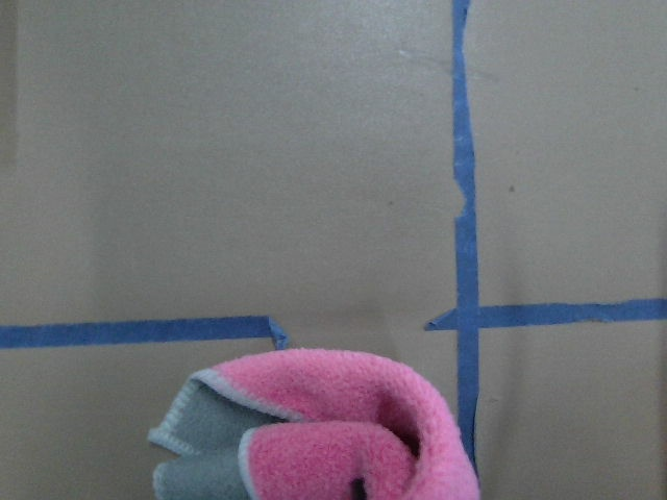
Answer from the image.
I need to know: is point (237, 105) over 10 cm from the camera? True or false?

true

Please tell me the depth of point (108, 238) as seen from the camera. Answer in centimeters. Round it. Number only.

21

Work out how far point (100, 347) is from the camera's viewpoint. Answer in centimeters. Round it. Number only.

21

Compute the depth of point (19, 86) in camera coordinates. Answer in centimeters. Round it. Number only.

20

Calculate the distance from point (174, 40) to point (237, 105). Answer in centimeters. Round it. Number only.

4

From the camera's point of view, is point (174, 40) more than 8.6 cm away? True or false?

true

What is the depth value of point (291, 40) (centimeters)? Round it. Number only.

21

Tell me how far into the scene point (272, 379) sits, measured from the camera. Answer in centimeters. Round it. Number only.

16

